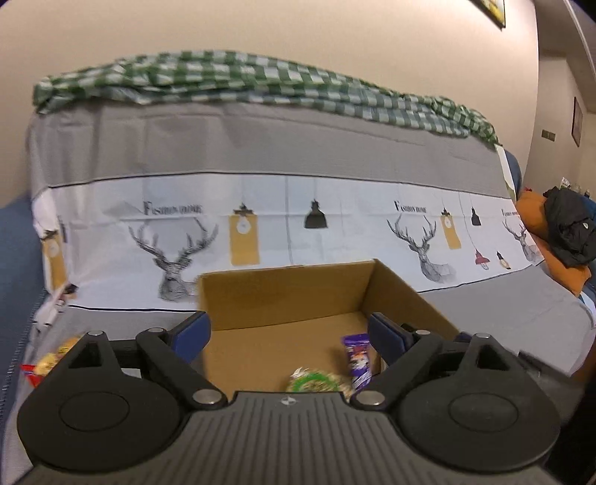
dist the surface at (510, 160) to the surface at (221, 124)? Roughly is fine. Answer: 138 centimetres
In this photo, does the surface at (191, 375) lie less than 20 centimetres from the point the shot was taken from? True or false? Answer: true
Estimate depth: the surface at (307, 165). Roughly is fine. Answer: 62 centimetres
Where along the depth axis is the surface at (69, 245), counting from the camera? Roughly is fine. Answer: 45 centimetres
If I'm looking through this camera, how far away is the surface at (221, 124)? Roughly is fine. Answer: 54 centimetres
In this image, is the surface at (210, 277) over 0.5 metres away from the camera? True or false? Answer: false
